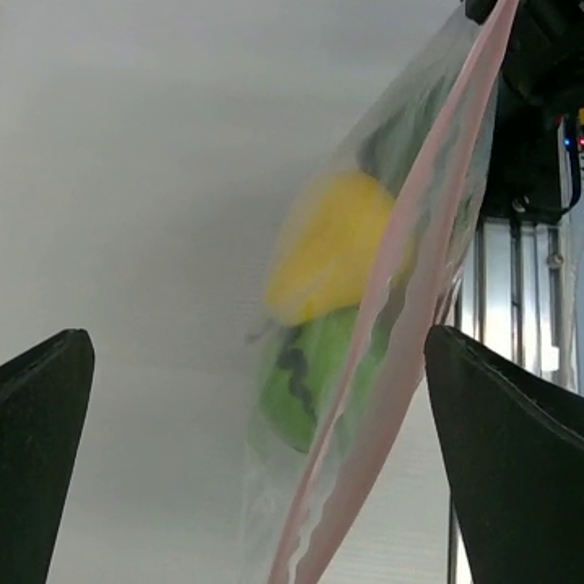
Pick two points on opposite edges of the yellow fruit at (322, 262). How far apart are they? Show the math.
Actual span ~ 8.0 cm
Edges: (301, 323), (354, 172)
Span in the image = sqrt((354 - 301)**2 + (323 - 172)**2) = 160 px
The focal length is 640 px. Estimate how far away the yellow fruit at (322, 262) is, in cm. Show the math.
Distance = focal length * actual span / span in the image = 640 * 8.0 / 160 = 32.0 cm
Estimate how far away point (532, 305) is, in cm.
49.8
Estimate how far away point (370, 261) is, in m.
0.295
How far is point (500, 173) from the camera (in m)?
0.527
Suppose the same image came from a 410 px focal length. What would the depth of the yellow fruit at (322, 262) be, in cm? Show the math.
Distance = focal length * actual span / span in the image = 410 * 8.0 / 160 = 20.5 cm
